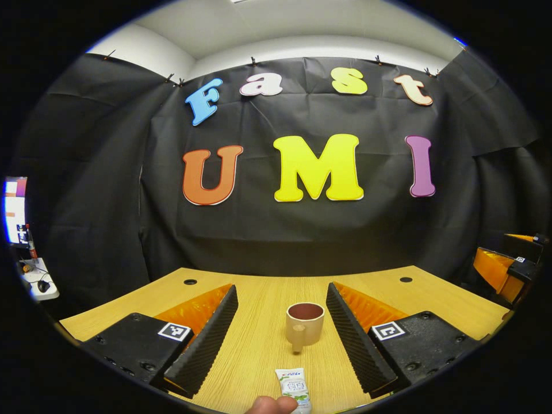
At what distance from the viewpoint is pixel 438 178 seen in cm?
54.7

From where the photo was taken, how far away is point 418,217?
0.583m

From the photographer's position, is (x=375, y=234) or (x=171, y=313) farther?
(x=375, y=234)

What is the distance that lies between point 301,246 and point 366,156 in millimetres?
496

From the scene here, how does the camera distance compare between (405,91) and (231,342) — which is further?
(405,91)

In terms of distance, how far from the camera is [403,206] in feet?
2.006

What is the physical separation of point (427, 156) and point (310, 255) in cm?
71.2

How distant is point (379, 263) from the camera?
63.7 cm

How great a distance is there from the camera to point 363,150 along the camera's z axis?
670 millimetres

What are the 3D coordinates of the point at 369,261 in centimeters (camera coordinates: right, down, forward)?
(37.9, 25.1, 65.0)

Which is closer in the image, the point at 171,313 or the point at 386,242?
the point at 171,313

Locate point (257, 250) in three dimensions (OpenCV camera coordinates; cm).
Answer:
(-7.3, 19.5, 70.7)

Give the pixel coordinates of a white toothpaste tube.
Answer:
(294,390)

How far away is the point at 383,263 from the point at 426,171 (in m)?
0.482

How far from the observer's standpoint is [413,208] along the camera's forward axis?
1.950ft

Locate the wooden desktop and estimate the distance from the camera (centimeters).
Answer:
(264, 339), 28.5 centimeters

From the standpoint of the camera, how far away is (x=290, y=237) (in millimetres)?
690

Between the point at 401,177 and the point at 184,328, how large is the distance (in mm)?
814

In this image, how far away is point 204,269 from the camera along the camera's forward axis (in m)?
0.743

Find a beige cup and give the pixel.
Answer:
(303, 325)
